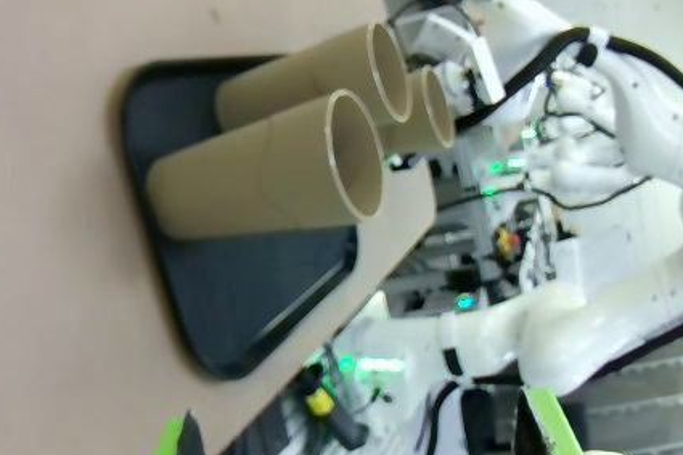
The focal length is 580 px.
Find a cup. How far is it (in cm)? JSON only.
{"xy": [301, 168], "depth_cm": 34.5}
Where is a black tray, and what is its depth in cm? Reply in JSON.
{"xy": [240, 291], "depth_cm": 50.0}
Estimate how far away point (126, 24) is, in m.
0.430
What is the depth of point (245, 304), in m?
0.503
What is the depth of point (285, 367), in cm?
54.3
